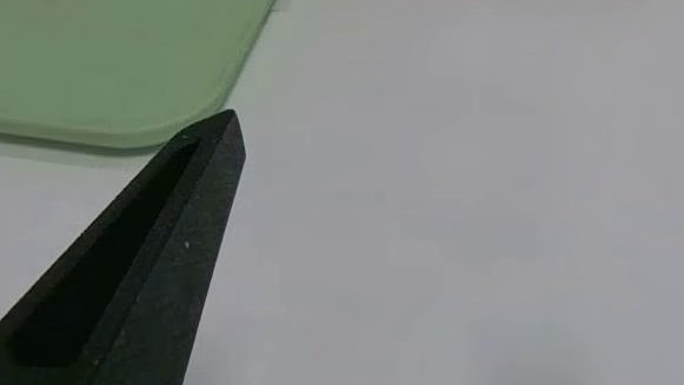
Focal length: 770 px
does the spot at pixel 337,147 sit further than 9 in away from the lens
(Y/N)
Y

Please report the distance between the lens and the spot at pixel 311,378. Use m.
approximately 0.232 m

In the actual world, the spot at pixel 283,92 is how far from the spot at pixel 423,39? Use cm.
approximately 7.3 cm

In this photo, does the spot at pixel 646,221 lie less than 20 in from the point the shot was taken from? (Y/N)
Y

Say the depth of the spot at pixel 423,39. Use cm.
approximately 35.1 cm

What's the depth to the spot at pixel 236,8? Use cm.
approximately 36.5 cm

